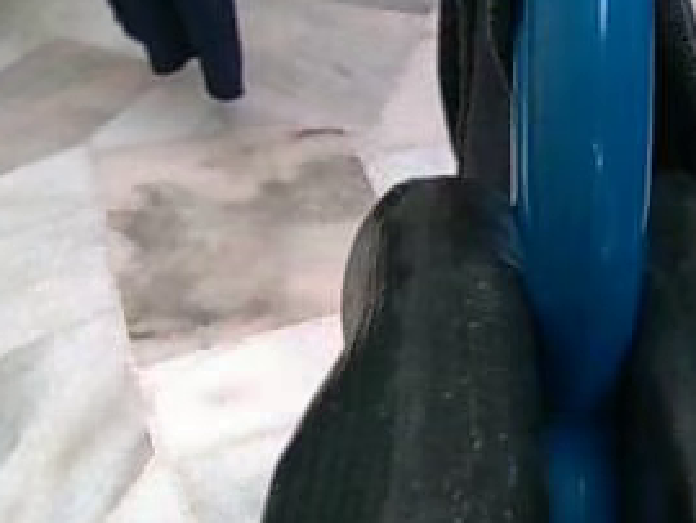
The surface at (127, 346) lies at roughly 113 cm from the camera.
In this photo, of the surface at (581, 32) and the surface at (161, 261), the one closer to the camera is the surface at (581, 32).
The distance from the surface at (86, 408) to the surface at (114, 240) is 22 cm.
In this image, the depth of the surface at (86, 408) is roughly 109 cm.
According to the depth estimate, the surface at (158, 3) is 119 cm from the camera.
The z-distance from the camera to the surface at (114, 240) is 124 cm.
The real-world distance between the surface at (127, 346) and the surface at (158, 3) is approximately 39 cm.
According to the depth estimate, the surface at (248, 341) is 110 cm from the camera.
